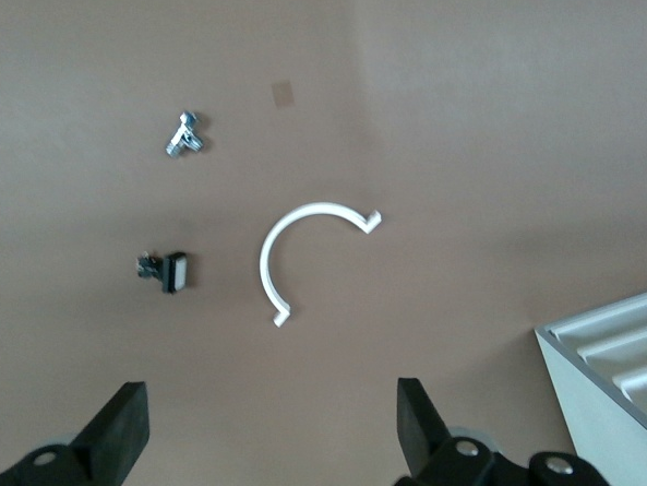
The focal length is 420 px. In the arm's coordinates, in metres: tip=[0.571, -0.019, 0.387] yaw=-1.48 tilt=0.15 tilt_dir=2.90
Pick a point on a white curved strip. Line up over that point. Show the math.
White curved strip: at (265, 259)
Spot straight below the gripper: (307, 207)
Gap right in the image ≈ -0.056 m
Gap up in the image ≈ -0.066 m
Image right, in the arm's axes = (cos(yaw), sin(yaw)) = (cos(-1.48), sin(-1.48)) = (0.091, -0.996)
Image up, in the arm's axes = (-sin(yaw), cos(yaw)) = (0.996, 0.091)
Move = gap right × image right + gap up × image up = -0.056 × (0.091, -0.996) + (-0.066) × (0.996, 0.091) = (-0.071, 0.050) m
Target = tip + move = (0.571, -0.019) + (-0.071, 0.050) = (0.500, 0.031) m
Length of the move = √((-0.071)² + 0.050²) = 0.087 m
Already lined up (within 0.02 m)? 0.087 ≥ 0.02, so no
